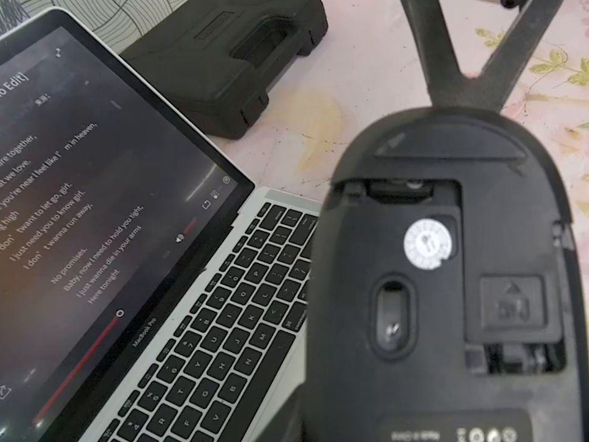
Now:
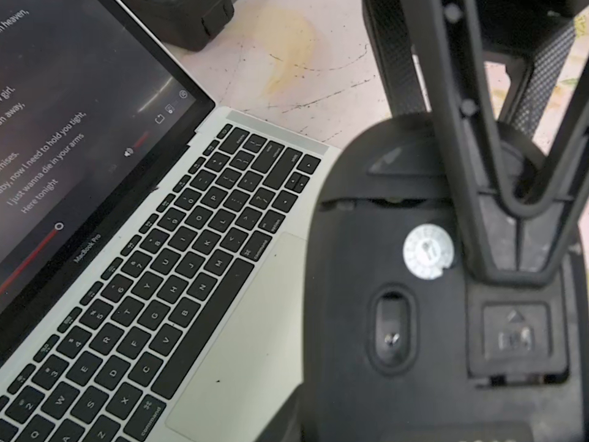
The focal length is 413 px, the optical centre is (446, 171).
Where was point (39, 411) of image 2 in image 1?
out of view
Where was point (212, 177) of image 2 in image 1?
[254, 254]
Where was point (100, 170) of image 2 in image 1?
[155, 257]
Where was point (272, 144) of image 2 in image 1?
[307, 217]
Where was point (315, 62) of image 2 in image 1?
[342, 136]
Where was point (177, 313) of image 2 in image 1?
[226, 390]
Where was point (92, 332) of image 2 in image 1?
[149, 414]
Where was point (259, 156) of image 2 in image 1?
[296, 229]
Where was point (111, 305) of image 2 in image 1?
[166, 386]
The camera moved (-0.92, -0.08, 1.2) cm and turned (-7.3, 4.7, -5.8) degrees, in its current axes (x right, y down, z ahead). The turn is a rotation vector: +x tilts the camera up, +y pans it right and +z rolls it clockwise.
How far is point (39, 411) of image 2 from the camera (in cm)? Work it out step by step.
Match in image 1: out of view, so can't triangulate
Estimated depth: about 26.2 cm
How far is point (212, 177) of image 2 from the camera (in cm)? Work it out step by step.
Match in image 1: (254, 254)
Lens distortion: small
Without the rotation = (254, 254) rotated by (7.3, -4.7, 5.8) degrees = (209, 181)
Shift in y = 181 - 177 = 4 px, too small to triangulate
Estimated depth: about 35.5 cm
